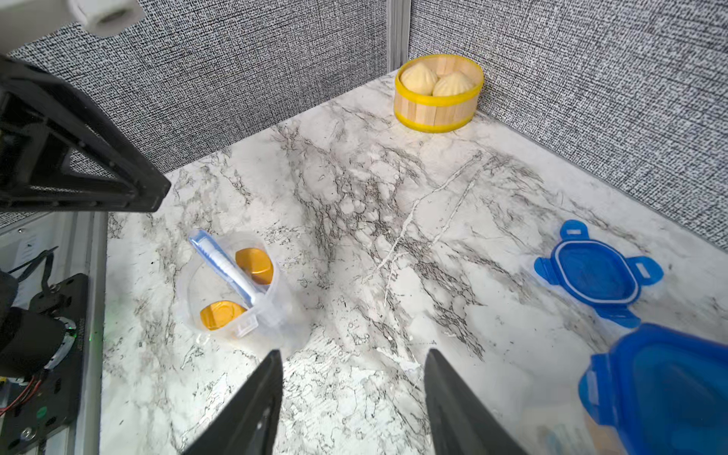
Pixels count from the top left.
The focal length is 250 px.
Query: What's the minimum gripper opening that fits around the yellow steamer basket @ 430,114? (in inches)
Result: 6.0 inches.
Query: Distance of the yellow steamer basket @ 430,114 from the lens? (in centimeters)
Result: 47.4 centimeters.
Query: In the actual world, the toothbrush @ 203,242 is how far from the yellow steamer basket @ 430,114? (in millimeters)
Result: 427 millimeters.
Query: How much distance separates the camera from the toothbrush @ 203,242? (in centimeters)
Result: 20.0 centimeters.
